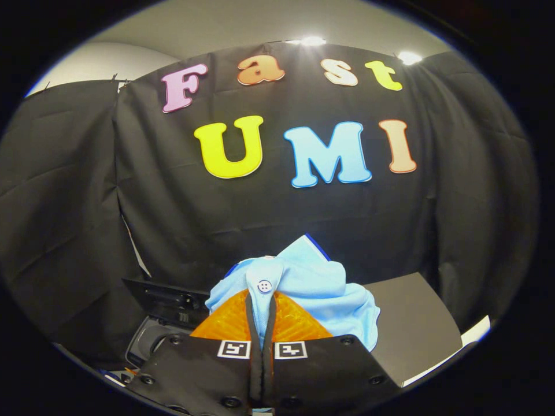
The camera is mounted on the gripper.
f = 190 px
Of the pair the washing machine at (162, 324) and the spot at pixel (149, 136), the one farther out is the spot at pixel (149, 136).
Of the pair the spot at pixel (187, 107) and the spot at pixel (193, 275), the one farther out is the spot at pixel (193, 275).
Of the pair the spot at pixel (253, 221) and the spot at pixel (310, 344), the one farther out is the spot at pixel (253, 221).
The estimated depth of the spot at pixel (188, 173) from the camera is 79.9 centimeters.
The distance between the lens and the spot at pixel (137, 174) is 72.5 centimeters.
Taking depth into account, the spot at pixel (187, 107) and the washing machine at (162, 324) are 105.8 centimeters apart.
